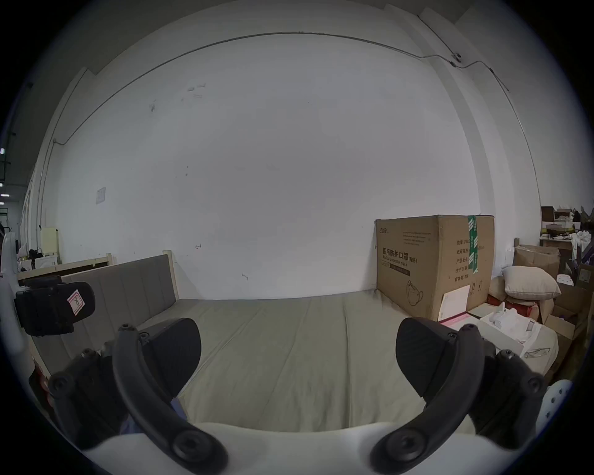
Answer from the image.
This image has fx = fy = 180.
How far off is point (x=390, y=103) from whoever took this picture? A rough figure will do. Tell me briefly. Answer: Around 1098 mm.
What's the distance from my viewpoint to point (x=371, y=348)? A rough figure will do. Answer in a sentence. Answer: It's roughly 536 mm from the lens.
what is distance between point (x=390, y=103) and point (x=158, y=302)
A rough figure will do. Tell me briefly. Answer: Looks like 2363 mm.
Depth to point (x=316, y=283), please. A rough figure will do. Tell me briefly. Answer: Close to 1167 mm.
What's the range from the camera to point (x=182, y=163)? A rough figure will do. Tell me briefly. Answer: Depth: 1092 mm.
How far into the scene is point (x=336, y=357), counting from the camera? A rough figure will do. Answer in a sentence. Answer: Its depth is about 518 mm.
Depth comparison between point (x=198, y=186) and point (x=158, y=302): which is farther? Answer in a sentence. Answer: Point (x=198, y=186) is the more distant one.
Estimate the true distance between point (x=336, y=357) and point (x=198, y=186). A rough figure will do. Tell me briefly. Answer: Somewhere around 1305 mm.
